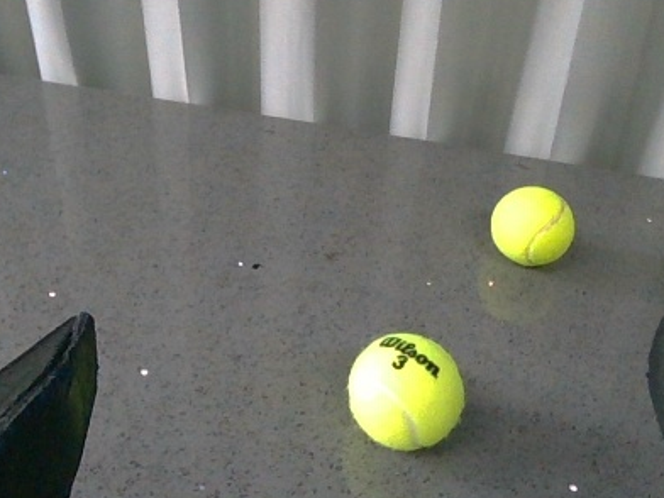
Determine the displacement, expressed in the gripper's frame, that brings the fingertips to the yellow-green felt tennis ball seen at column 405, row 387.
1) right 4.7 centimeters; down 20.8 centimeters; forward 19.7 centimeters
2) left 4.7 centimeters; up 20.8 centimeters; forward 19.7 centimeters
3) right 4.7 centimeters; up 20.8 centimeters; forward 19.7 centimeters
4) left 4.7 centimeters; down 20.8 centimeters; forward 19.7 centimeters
1)
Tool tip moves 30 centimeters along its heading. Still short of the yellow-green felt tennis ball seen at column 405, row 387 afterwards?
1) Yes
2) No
2)
